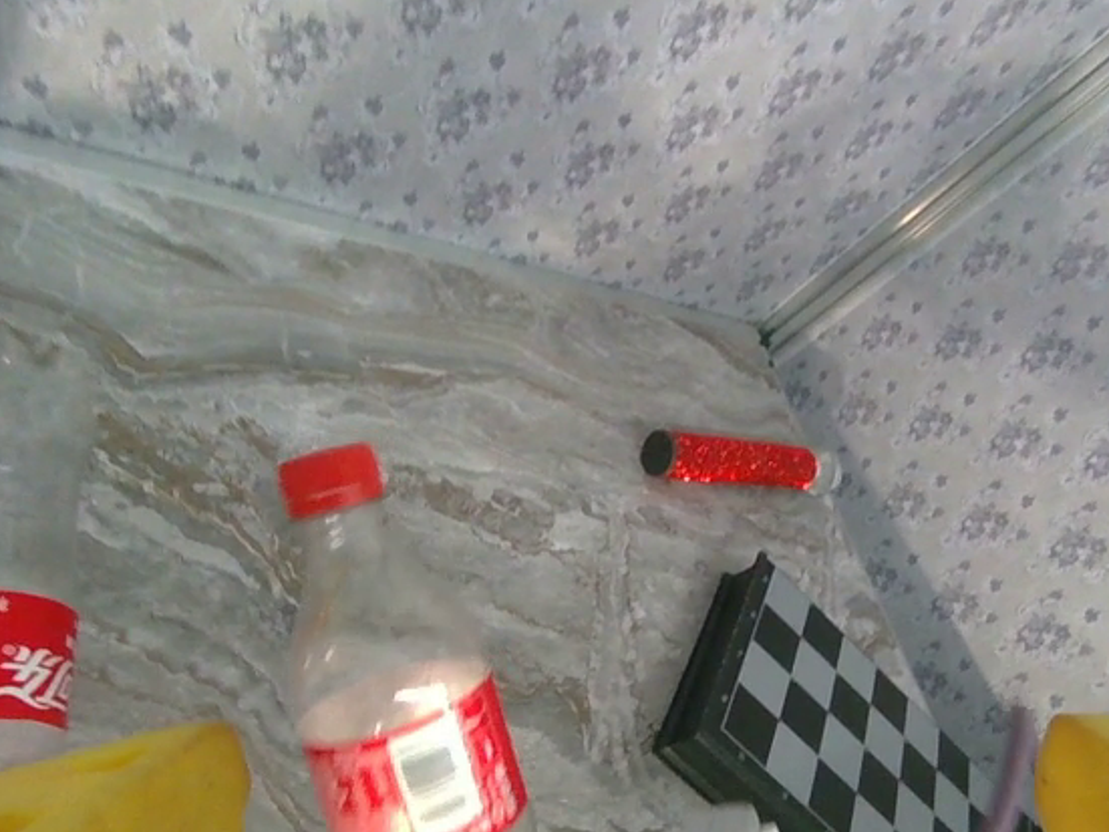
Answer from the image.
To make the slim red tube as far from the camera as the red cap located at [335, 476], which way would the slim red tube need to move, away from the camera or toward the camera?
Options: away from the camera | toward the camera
toward the camera

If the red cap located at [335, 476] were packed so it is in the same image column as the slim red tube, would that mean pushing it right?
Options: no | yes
yes

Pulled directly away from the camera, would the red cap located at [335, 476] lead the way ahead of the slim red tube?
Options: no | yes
no

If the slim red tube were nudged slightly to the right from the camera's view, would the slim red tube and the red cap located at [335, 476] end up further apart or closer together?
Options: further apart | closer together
further apart

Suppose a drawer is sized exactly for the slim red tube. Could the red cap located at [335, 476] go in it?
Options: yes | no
yes

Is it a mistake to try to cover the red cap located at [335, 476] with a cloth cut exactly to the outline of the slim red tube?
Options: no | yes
no

